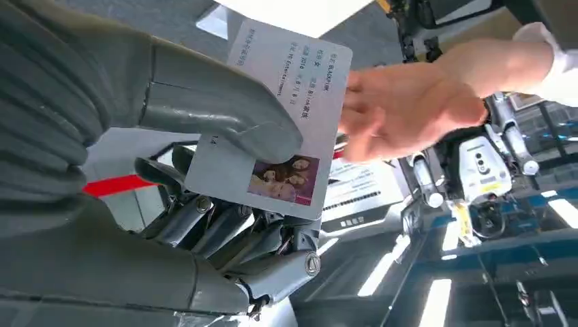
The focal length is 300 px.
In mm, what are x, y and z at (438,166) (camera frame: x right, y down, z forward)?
(938, 6, 1847)

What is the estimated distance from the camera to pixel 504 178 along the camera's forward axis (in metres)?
1.654

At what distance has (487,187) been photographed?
165.9cm

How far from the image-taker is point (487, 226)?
5.746 feet

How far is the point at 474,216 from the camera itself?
1.757 meters

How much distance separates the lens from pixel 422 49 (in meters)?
1.979

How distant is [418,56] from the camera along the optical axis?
6.381 ft

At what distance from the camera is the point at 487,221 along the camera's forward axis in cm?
175.0

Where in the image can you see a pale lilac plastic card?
(312, 129)

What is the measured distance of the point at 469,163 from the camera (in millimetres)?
1669
